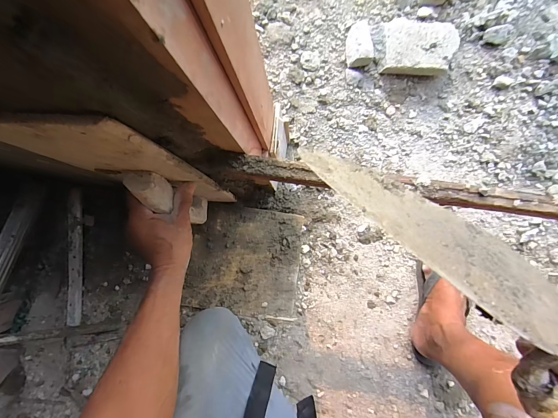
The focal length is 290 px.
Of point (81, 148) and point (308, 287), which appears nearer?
point (81, 148)

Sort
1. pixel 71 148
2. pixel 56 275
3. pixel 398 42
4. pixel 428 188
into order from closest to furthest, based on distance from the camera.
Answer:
pixel 71 148
pixel 428 188
pixel 398 42
pixel 56 275

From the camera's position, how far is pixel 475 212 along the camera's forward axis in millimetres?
648

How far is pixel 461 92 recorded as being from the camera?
0.672 m

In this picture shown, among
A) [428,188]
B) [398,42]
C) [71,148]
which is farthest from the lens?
[398,42]

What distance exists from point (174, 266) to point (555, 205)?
46.0 centimetres

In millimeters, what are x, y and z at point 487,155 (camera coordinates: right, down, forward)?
(473, -120, 652)

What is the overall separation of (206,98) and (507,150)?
719mm

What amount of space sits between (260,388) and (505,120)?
0.756 meters

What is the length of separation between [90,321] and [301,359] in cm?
50.4

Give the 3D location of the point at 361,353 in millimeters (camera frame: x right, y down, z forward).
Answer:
(183, 322, 642)

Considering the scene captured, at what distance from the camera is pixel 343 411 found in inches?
24.92

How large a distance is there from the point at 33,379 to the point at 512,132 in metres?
1.247

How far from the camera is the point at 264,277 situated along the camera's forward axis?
65.5cm

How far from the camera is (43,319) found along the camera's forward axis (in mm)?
679

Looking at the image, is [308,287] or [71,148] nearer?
[71,148]

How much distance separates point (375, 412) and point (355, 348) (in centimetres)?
13.8

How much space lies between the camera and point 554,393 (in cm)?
14.7

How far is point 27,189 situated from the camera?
0.642m

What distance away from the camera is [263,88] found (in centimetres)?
34.4

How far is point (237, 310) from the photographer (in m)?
0.658

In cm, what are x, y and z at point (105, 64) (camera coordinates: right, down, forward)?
(-9.0, -7.5, 14.9)

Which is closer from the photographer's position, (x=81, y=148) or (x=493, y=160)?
(x=81, y=148)
